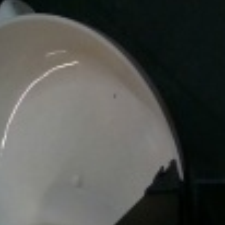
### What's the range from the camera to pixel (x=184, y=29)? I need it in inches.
Around 6.6 inches.

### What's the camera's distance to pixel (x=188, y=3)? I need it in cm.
Depth: 16.7 centimeters.

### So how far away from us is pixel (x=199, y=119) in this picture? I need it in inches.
The depth is 6.5 inches.

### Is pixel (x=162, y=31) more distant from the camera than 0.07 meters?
yes

